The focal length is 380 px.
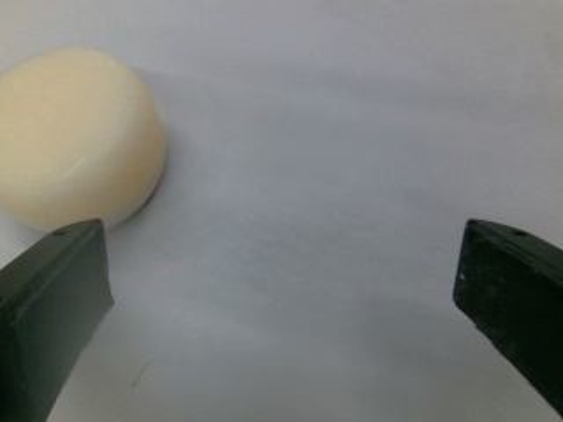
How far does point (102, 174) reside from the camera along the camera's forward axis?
11.9cm

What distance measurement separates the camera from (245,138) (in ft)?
0.537

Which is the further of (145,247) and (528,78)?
(528,78)

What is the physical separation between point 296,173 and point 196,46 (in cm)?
8.3

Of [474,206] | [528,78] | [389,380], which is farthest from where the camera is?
[528,78]

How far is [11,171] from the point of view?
0.114m

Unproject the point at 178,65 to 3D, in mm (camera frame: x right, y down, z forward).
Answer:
(-49, -69, 177)

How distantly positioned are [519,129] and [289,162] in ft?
0.315

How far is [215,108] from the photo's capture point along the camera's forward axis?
0.169 meters

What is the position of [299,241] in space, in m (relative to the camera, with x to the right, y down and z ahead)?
(0.007, 0.012, 0.147)

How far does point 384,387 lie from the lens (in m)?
0.130

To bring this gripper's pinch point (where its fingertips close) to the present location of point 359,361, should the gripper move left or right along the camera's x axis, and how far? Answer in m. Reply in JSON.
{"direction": "right", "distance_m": 0.028}

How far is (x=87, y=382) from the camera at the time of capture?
0.416ft

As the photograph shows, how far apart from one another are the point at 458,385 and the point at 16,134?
0.168 meters

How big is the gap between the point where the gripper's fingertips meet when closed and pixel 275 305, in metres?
0.038

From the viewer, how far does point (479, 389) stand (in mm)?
131

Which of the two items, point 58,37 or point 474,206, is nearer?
point 474,206

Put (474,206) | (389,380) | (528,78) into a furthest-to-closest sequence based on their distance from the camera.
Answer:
(528,78) → (474,206) → (389,380)

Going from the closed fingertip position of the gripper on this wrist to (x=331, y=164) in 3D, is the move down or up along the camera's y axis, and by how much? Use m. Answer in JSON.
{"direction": "up", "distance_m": 0.026}

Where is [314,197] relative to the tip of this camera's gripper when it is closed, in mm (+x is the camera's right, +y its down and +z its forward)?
(14, -12, 41)

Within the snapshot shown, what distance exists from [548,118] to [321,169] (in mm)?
97

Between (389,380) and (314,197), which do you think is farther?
(314,197)

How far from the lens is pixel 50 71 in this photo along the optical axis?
12.7 cm

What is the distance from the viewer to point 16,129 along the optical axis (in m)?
0.119

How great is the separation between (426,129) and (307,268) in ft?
0.259

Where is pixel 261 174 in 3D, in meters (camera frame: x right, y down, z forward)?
(-0.009, -0.015, 0.157)

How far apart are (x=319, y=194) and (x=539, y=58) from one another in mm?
119
